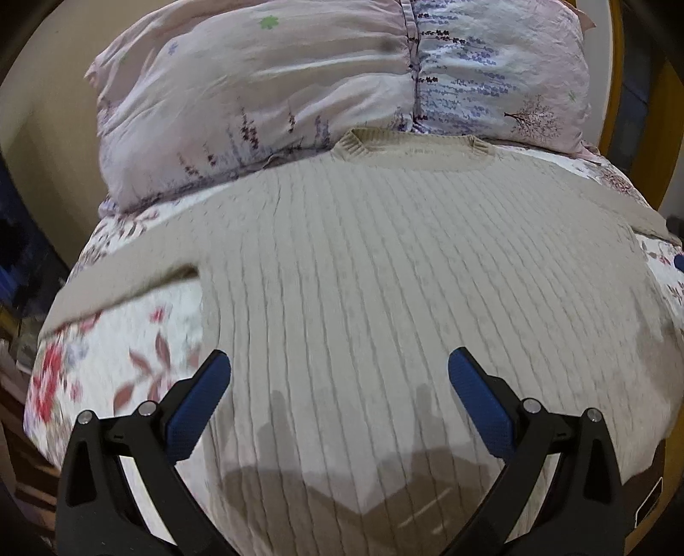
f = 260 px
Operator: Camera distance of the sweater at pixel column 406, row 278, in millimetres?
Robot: 185
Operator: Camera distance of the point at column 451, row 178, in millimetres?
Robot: 271
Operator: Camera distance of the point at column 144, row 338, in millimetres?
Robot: 180
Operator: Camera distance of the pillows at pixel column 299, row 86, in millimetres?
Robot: 260
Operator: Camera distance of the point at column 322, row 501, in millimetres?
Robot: 100
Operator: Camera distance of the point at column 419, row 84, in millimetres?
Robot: 317
